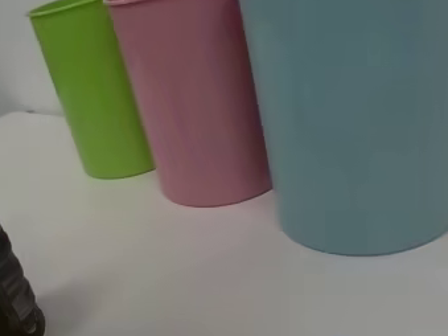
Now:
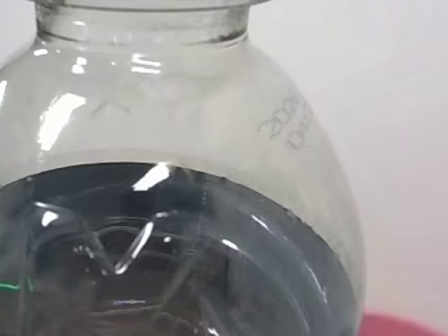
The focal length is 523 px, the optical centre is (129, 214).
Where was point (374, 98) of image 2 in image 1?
out of view
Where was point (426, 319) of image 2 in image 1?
out of view
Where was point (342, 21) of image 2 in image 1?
out of view
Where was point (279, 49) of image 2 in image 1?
out of view
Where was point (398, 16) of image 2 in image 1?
out of view
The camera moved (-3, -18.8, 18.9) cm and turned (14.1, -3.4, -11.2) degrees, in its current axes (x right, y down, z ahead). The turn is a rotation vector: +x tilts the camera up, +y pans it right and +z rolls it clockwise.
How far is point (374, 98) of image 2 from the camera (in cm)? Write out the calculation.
Same point in image 1: out of view, so can't triangulate
Depth by eye ≈ 39.9 cm
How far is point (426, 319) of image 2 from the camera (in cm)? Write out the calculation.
Same point in image 1: out of view, so can't triangulate
Depth by eye ≈ 40.2 cm
